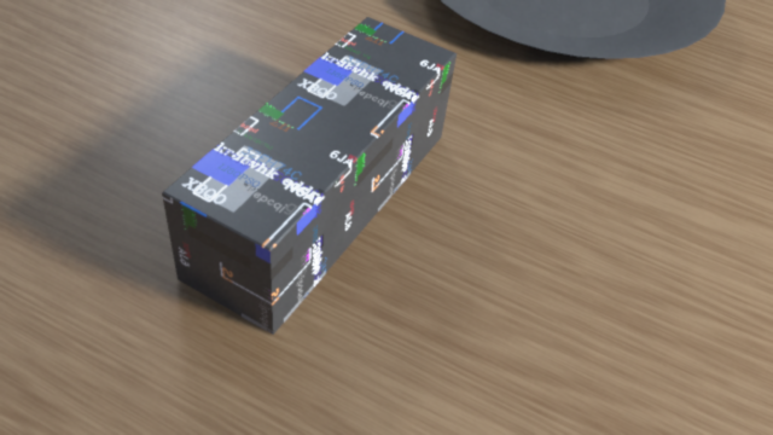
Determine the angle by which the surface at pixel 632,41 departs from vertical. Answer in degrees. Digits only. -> 69
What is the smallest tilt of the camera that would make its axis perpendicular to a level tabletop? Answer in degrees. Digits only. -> 43
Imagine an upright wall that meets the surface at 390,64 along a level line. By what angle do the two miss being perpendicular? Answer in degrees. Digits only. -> 0
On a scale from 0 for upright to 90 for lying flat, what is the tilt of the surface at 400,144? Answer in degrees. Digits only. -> 0
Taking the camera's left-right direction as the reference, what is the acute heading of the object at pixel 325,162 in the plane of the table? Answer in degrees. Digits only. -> 60
